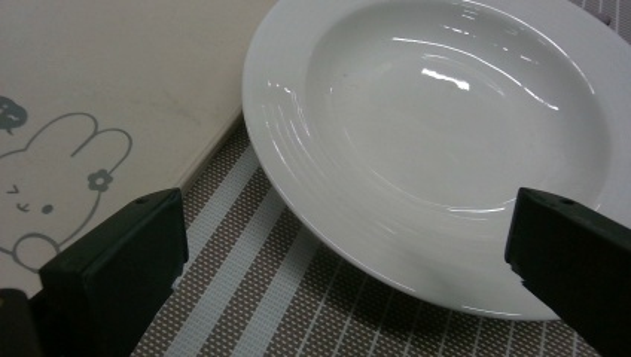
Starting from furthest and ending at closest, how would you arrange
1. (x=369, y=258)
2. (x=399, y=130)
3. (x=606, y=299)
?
1. (x=399, y=130)
2. (x=369, y=258)
3. (x=606, y=299)

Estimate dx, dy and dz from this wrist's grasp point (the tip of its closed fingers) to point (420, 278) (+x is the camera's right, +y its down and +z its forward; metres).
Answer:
(0.029, 0.030, 0.004)

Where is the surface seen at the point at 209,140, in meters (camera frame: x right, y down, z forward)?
(-0.055, -0.019, 0.168)

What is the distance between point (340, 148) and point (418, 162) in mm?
42

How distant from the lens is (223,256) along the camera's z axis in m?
0.14

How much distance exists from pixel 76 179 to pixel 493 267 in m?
0.19

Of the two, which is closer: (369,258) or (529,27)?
(369,258)

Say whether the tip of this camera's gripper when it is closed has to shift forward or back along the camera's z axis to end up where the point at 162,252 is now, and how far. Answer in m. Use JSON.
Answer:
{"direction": "back", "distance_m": 0.037}

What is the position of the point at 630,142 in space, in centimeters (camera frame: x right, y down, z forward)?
(16.2, -1.9, 16.6)

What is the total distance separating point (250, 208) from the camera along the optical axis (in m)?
0.15

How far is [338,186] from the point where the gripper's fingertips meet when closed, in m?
0.02

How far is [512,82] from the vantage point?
199mm

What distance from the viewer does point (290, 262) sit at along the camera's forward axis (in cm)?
14.4

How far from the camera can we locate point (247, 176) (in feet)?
0.53

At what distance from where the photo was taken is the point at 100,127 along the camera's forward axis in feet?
0.55

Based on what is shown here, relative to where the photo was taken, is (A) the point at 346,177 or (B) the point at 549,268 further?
(A) the point at 346,177

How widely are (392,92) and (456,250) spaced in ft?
0.32

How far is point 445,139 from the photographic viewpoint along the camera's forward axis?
177 millimetres

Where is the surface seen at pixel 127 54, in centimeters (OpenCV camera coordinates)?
(-11.2, -7.4, 19.2)

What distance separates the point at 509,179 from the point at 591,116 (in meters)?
0.06

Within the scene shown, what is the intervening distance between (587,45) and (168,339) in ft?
0.88

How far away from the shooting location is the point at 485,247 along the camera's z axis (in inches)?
5.26

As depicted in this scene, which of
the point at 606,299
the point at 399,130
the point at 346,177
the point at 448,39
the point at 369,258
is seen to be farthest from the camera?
the point at 448,39

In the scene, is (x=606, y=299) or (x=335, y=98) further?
(x=335, y=98)

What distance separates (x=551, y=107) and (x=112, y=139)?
0.802 feet

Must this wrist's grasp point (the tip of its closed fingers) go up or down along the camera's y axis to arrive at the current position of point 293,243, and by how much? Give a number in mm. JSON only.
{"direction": "down", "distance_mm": 23}

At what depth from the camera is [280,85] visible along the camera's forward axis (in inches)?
6.04
